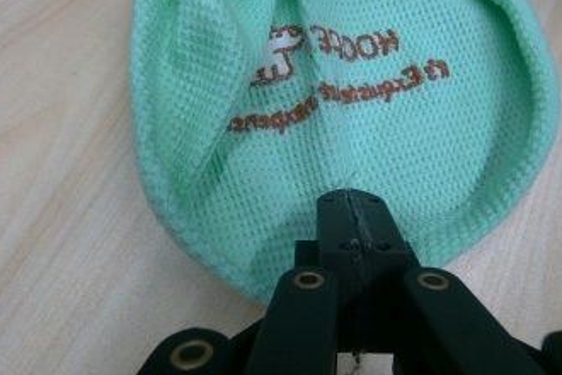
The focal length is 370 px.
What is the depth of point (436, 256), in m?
0.10
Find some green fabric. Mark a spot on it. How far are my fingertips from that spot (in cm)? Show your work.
Where the fingertips would meet: pixel (348, 219), depth ≈ 11.2 cm
Green fabric: pixel (401, 109), depth ≈ 10.7 cm
Ahead = object depth − fingertip depth = 10.7 − 11.2 = -0.5 cm
Right of the fingertips ≈ 1.5 cm
Down from the fingertips ≈ -3.2 cm
Straight-line distance = √(ahead² + right² + down²) = √((-0.5)² + 1.5² + (-3.2)²) = 3.6 cm
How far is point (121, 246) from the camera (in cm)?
10.7
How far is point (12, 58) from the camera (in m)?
0.12
